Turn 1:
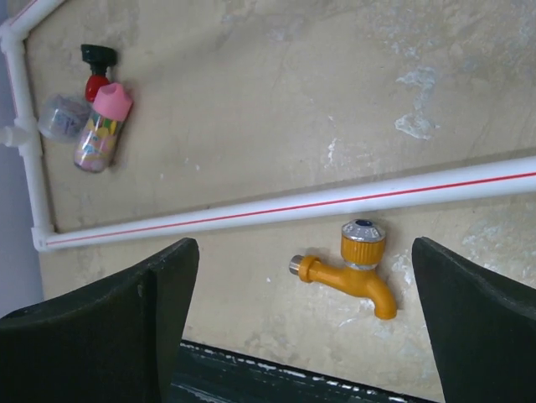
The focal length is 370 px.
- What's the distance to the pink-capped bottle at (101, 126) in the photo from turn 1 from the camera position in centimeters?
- 51.7 cm.
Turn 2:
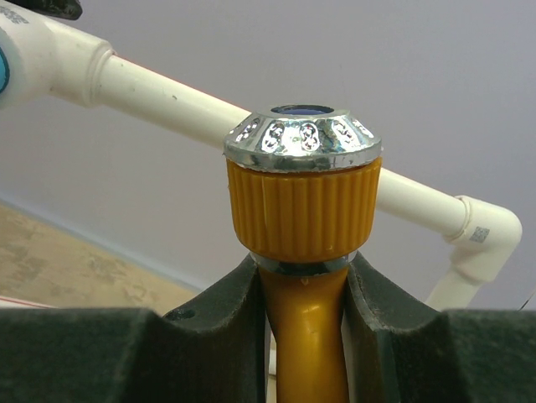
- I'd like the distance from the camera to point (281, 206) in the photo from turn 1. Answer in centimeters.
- 35.7 cm.
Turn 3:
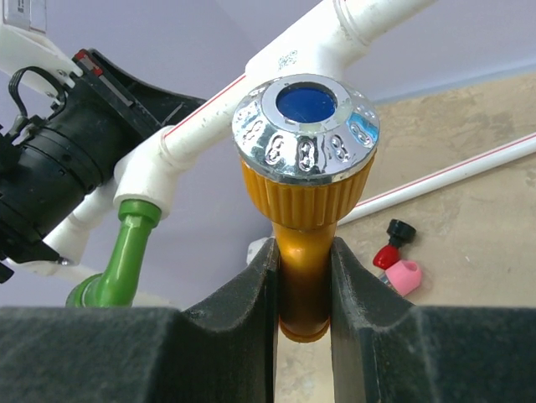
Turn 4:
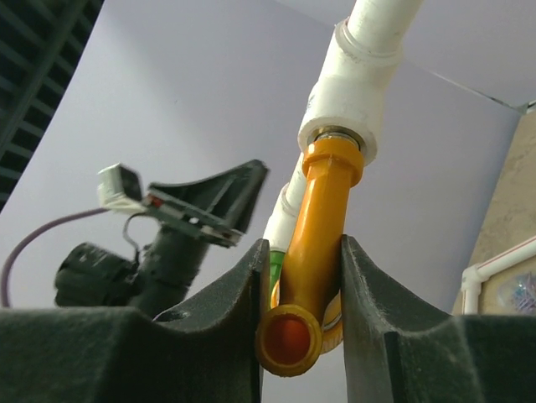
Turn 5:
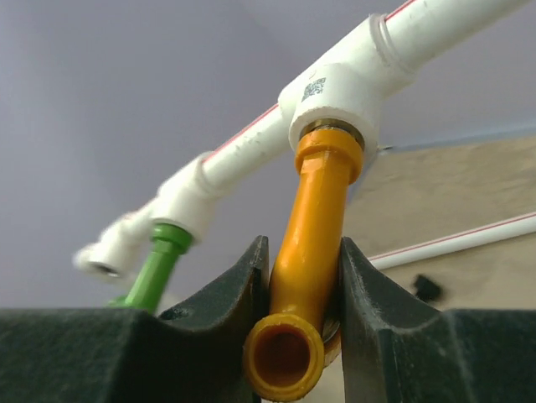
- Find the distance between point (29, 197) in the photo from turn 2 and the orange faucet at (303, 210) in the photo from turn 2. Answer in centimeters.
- 74.7 cm.
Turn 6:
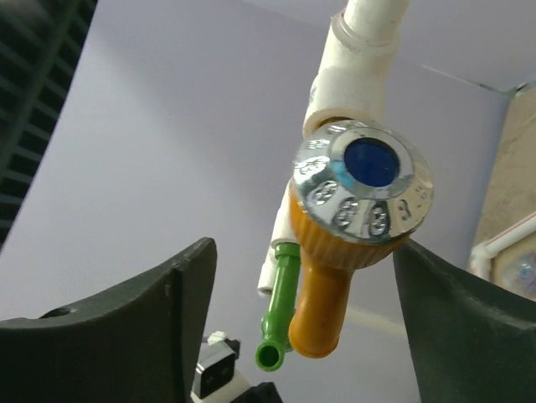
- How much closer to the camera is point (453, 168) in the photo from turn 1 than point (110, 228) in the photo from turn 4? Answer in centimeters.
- 47.7 cm.
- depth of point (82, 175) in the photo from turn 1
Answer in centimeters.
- 63.3 cm.
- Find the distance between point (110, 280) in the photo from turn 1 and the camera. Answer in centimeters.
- 10.4 cm.
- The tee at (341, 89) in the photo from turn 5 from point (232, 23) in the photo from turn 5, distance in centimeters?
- 68.0 cm.
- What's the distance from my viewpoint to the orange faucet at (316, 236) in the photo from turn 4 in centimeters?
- 13.5 cm.
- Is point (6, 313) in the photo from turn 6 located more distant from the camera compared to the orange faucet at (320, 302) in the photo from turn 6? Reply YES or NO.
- YES.
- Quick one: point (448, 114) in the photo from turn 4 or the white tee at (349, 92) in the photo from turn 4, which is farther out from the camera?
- Point (448, 114) in the photo from turn 4.
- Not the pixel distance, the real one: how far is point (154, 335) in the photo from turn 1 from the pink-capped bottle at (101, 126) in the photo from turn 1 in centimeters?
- 46.9 cm.
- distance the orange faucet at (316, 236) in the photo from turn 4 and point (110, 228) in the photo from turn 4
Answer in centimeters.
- 70.3 cm.
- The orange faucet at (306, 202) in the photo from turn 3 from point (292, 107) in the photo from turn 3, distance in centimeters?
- 2.5 cm.
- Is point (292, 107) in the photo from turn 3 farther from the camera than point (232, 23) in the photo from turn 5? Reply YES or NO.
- NO.
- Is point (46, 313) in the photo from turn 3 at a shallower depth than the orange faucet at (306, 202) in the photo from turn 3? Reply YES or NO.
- YES.
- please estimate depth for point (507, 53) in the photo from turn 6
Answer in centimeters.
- 63.9 cm.
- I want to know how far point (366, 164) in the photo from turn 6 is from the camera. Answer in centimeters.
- 9.2 cm.
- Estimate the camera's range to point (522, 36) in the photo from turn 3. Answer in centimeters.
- 51.6 cm.
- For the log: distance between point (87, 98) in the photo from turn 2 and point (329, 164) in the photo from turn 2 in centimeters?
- 14.3 cm.
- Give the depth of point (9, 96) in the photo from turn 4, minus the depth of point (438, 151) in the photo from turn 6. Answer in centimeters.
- 146.8 cm.
